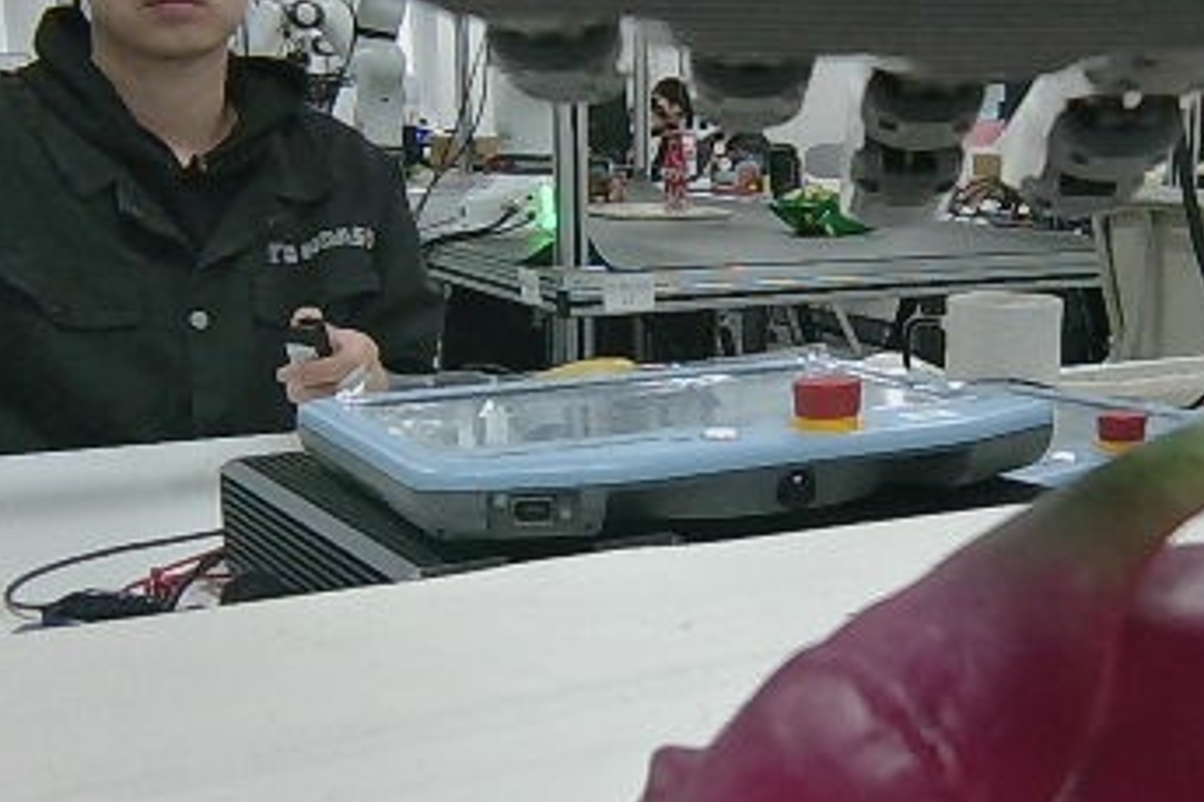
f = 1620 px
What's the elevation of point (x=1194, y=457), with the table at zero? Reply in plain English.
Measured up from the table, point (x=1194, y=457) is at 11.7 centimetres.
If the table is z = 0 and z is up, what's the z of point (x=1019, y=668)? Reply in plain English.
Measured up from the table, point (x=1019, y=668) is at 10.2 centimetres.
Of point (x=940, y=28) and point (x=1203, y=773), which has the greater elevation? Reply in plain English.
The one that's higher is point (x=940, y=28).
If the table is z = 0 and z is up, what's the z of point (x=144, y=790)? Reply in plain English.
Measured up from the table, point (x=144, y=790) is at 0.0 centimetres.
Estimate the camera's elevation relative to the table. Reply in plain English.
The lens's height over the table is 15.3 centimetres.
